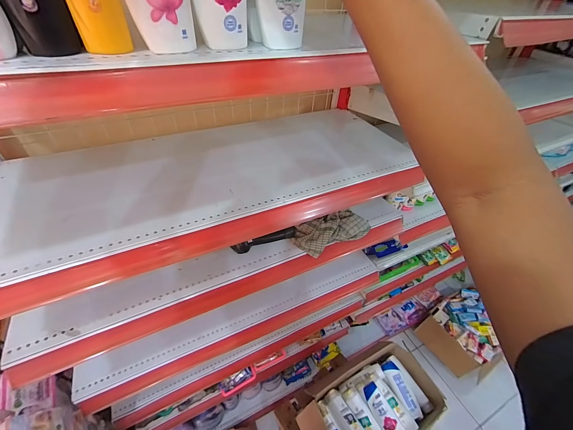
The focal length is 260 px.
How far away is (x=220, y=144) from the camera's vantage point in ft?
2.022

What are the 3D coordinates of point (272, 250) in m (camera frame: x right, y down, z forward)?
(-0.033, 0.084, 0.624)

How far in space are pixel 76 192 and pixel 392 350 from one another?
3.466 ft

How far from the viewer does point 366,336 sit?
4.938ft

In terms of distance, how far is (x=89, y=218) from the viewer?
1.403 feet

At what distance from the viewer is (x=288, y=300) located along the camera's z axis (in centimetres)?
80.2

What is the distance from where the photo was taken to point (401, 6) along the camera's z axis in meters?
0.192

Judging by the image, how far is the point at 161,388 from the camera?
793 mm

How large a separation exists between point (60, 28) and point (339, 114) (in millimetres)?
684

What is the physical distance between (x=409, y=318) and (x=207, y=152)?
4.757 ft

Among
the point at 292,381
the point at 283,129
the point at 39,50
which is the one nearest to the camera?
the point at 39,50

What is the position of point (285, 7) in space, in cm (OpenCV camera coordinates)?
(-0.1, -23.5, 29.9)

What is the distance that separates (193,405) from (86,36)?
43.34 inches

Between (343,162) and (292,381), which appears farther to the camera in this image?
(292,381)

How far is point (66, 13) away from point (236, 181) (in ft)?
1.047

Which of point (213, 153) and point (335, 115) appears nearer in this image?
point (213, 153)

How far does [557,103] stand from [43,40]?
39.98 inches

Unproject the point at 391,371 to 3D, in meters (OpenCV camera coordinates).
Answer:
(0.359, 0.537, 0.907)

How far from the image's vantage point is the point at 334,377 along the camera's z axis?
3.264 ft

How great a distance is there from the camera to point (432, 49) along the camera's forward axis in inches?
7.70

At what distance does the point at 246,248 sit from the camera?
0.587 metres

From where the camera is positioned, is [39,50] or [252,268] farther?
[252,268]

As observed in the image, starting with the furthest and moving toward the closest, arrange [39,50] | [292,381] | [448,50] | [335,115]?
[292,381] → [335,115] → [39,50] → [448,50]
